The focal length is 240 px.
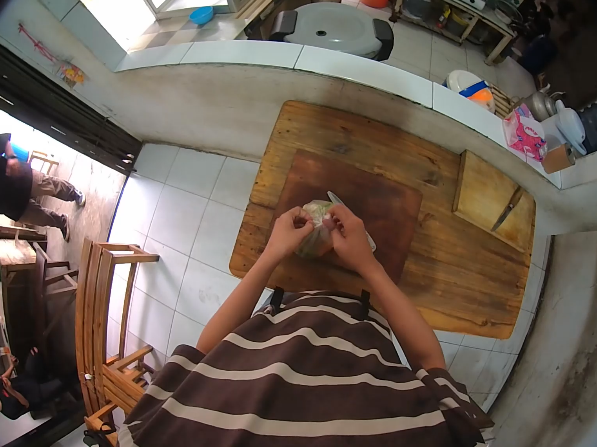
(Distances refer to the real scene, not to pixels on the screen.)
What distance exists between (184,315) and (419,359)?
5.091 ft

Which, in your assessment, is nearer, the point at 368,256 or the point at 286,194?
the point at 368,256

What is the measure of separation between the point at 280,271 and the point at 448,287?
544 millimetres

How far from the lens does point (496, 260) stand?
0.66 metres

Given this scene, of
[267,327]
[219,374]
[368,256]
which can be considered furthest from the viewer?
[368,256]

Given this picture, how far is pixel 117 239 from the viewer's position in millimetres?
1573

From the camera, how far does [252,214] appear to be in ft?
2.33

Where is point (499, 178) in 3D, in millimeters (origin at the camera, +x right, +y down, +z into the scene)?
(727, -173, 638)

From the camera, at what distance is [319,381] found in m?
0.24

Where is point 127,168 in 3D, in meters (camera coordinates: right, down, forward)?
(-1.428, -0.473, 1.619)

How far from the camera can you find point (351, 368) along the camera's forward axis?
28.0 centimetres

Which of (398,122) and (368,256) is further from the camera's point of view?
(398,122)

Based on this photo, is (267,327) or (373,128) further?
(373,128)

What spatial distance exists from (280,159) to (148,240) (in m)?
1.41

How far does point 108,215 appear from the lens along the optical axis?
170.2 centimetres

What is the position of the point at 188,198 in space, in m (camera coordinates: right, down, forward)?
(-0.776, -0.183, 1.576)

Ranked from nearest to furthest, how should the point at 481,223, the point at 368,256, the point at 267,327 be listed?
the point at 267,327
the point at 368,256
the point at 481,223

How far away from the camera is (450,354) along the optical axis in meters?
1.34

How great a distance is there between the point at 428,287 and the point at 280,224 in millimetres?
515

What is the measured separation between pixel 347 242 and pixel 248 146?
3.572 feet

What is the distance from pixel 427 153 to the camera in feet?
2.30

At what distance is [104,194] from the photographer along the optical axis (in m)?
1.74

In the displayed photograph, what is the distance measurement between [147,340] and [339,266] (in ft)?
5.54
